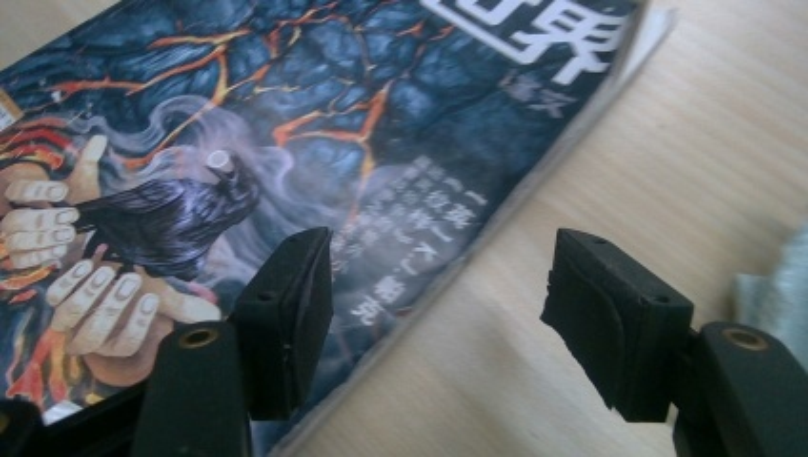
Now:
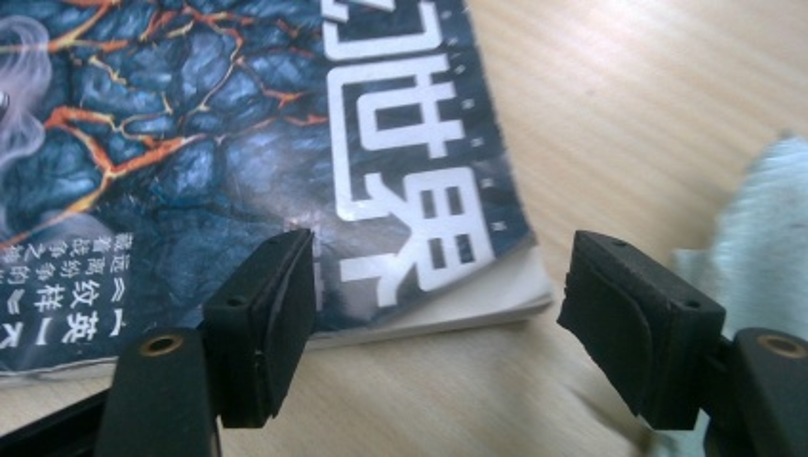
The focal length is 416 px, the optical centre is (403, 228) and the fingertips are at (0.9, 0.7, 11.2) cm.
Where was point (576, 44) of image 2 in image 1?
[650, 81]
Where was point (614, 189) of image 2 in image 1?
[681, 215]
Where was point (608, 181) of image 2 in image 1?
[675, 208]
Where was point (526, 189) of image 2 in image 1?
[600, 210]
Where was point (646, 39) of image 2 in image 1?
[715, 79]
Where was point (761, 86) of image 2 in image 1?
out of view
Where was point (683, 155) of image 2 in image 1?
[746, 189]
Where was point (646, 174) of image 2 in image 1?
[711, 204]
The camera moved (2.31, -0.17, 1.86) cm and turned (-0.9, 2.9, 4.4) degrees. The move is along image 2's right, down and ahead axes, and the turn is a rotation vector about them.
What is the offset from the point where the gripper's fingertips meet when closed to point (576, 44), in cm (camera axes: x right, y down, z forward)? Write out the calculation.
In image 1: (650, 81)
Lens distortion: small
Corrected for the turn = (650, 81) rotated by (0.9, -2.9, -4.4) degrees = (612, 60)
Parallax in x = 612 - 576 = 36 px
Pixels from centre = 612 - 403 = 209 px
Depth = (focal length × move right - pixels from centre × move ahead) / parallax = (416 × 2.31 - 209 × 1.86) / 36 = (960.96 - 388.74) / 36 = 572.22 / 36 = 15.9 cm
Right of the camera = (x - centre x) × depth / focal length = (576 - 403) × 15.9 / 416 = 6.6 cm
Down from the camera = (y - centre y) × depth / focal length = (44 - 228) × 15.9 / 416 = -7.0 cm
Offset = (right, down, depth) - fingertips = (6.6, -7.0, 15.9) - (0.9, 0.7, 11.2) = (5.7, -7.7, 4.7) cm
Between the fingers? no
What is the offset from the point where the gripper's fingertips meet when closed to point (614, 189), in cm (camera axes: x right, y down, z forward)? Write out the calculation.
In image 1: (681, 215)
Lens distortion: small
Corrected for the turn = (681, 215) rotated by (0.9, -2.9, -4.4) degrees = (650, 189)
Parallax in x = 650 - 614 = 36 px
Pixels from centre = 650 - 403 = 247 px
Depth = (focal length × move right - pixels from centre × move ahead) / parallax = (416 × 2.31 - 247 × 1.86) / 36 = (960.96 - 459.42) / 36 = 501.54 / 36 = 13.9 cm
Right of the camera = (x - centre x) × depth / focal length = (614 - 403) × 13.9 / 416 = 7.1 cm
Down from the camera = (y - centre y) × depth / focal length = (189 - 228) × 13.9 / 416 = -1.3 cm
Offset = (right, down, depth) - fingertips = (7.1, -1.3, 13.9) - (0.9, 0.7, 11.2) = (6.2, -2.0, 2.7) cm
Between the fingers? no
